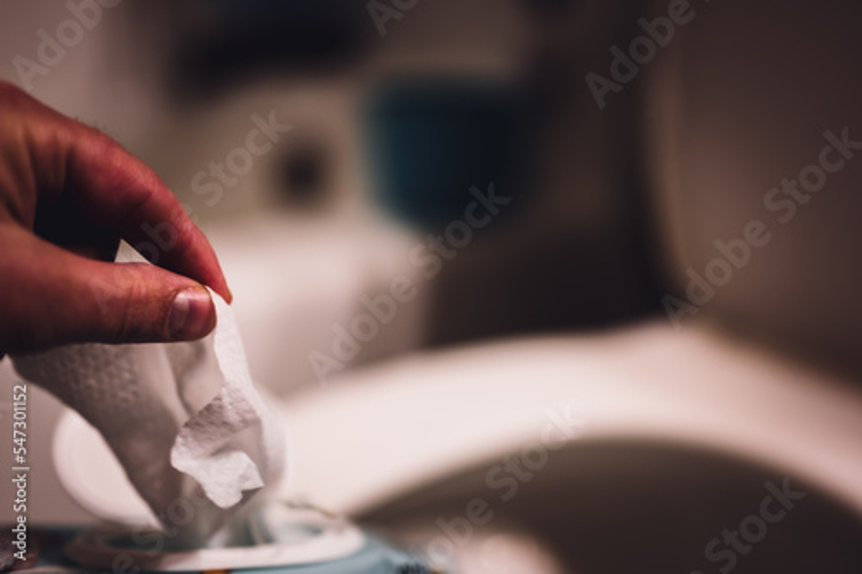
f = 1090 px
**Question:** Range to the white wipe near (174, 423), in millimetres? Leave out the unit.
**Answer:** 368

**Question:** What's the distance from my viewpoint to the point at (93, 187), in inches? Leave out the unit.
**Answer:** 13.1

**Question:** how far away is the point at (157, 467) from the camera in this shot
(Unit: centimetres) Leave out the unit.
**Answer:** 37.1

